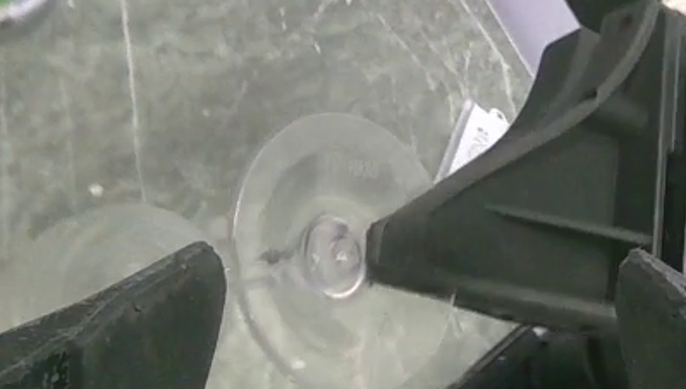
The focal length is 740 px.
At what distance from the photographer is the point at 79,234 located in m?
0.440

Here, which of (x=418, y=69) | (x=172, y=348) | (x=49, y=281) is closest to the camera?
(x=172, y=348)

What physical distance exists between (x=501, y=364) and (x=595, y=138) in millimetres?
388

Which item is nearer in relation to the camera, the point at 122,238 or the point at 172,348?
the point at 172,348

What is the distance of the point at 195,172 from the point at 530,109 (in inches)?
11.83

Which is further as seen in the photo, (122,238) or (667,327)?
(122,238)

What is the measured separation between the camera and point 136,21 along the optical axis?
522mm

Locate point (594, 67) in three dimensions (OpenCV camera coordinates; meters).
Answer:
(0.077, -0.039, 0.218)

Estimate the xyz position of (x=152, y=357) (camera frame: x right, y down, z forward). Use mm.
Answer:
(-28, 25, 119)

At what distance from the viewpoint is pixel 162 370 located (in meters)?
0.123

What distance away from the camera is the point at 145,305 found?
11.6 centimetres

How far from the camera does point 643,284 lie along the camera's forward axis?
0.120 meters

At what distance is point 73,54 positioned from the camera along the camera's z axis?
0.484 m

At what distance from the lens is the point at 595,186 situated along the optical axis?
20.8 centimetres

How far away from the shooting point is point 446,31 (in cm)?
71.7

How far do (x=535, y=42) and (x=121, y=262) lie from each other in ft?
1.798

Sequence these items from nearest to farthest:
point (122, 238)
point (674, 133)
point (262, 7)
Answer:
point (674, 133), point (122, 238), point (262, 7)

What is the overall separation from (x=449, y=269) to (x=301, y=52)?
0.434m

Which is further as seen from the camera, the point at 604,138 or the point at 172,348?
the point at 604,138

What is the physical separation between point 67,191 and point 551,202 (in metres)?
0.324

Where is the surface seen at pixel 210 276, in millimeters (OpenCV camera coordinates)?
(-24, 15, 144)

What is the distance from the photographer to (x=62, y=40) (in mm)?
484
